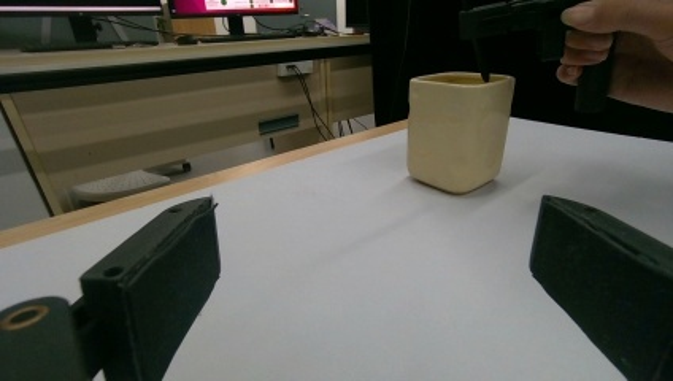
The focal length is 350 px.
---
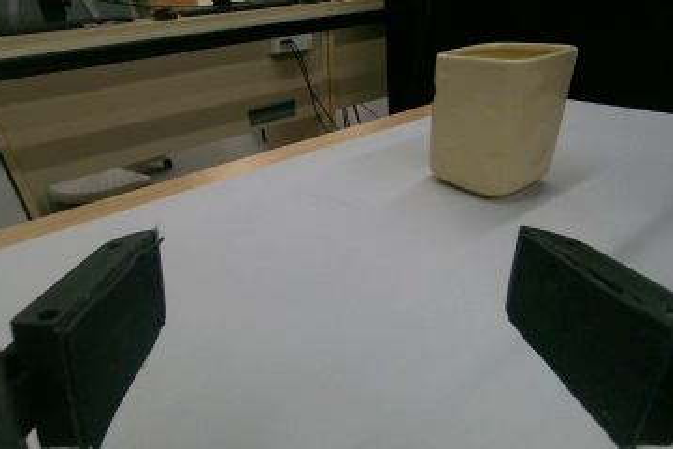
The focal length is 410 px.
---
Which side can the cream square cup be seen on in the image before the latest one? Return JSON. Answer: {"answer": "right"}
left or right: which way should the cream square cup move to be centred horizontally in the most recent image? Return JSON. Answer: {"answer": "left"}
